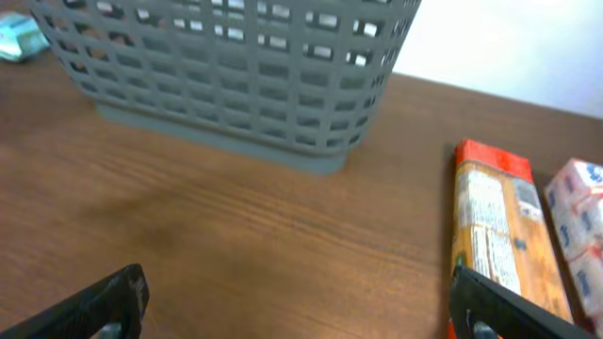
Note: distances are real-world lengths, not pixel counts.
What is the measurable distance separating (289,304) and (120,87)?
279 millimetres

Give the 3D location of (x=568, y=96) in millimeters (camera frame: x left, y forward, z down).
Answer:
(-466, 523, -125)

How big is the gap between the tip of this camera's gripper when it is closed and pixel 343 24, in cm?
18.4

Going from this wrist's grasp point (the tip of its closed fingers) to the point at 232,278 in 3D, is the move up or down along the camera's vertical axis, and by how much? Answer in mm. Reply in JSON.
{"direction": "down", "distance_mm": 54}

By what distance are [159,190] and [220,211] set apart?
69mm

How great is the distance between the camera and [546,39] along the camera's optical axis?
0.477m

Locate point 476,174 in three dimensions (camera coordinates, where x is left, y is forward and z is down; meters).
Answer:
(-0.190, 0.325, 0.006)

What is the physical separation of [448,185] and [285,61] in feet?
0.789

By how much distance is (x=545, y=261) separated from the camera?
0.834 ft

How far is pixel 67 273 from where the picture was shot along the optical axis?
238 millimetres

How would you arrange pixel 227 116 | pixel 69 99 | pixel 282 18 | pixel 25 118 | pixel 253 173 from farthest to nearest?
pixel 69 99 > pixel 25 118 > pixel 253 173 > pixel 227 116 > pixel 282 18

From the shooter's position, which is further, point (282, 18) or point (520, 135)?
point (520, 135)

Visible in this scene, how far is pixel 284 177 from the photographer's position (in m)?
0.340

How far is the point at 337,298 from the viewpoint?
24.5 centimetres

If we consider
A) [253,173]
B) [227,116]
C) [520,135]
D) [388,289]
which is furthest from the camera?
[520,135]

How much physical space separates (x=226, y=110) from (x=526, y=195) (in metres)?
0.318

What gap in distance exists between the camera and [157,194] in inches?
12.00

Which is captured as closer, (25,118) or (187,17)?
(187,17)

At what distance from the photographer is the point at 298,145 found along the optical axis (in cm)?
31.0

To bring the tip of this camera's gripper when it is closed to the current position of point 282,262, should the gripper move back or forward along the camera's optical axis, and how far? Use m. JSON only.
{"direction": "forward", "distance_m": 0.169}

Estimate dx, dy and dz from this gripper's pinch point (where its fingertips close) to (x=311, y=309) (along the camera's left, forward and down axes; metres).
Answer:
(-0.010, 0.142, 0.074)

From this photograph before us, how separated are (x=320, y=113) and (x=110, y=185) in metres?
0.223

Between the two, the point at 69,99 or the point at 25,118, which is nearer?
the point at 25,118

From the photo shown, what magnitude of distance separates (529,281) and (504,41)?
42.6 cm

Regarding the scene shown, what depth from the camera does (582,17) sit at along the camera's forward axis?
0.448 meters

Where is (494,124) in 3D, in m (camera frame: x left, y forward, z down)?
(-0.303, 0.471, -0.069)

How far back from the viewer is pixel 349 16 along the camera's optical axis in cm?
21.0
